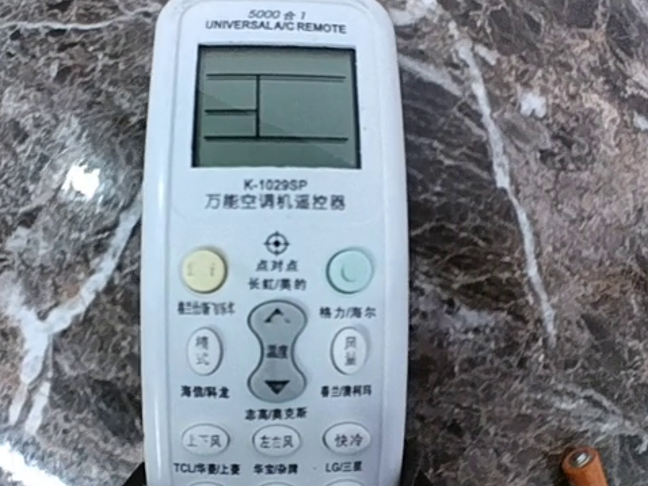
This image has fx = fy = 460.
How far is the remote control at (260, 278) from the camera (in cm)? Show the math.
Real span ≈ 4.7 cm
Edge pixels: (141, 278), (407, 278)
Span in the image = 407 - 141 = 266 px
Distance from the camera = focal length · real span / span in the image = 460 · 4.7 / 266 = 8.1 cm
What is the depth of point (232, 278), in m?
0.078
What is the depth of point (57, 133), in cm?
10.2
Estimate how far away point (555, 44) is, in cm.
10.8
